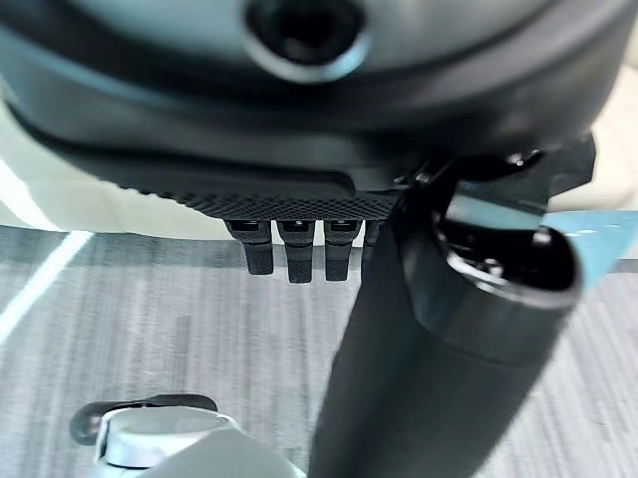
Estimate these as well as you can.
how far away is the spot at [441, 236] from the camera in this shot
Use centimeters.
5.6 centimeters

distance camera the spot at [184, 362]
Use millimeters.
561 millimeters

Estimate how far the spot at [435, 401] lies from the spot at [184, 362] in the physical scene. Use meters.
0.608 meters

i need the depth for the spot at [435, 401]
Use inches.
2.4 inches

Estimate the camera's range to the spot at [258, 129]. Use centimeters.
5.1 centimeters

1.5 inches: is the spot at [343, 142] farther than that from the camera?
Yes

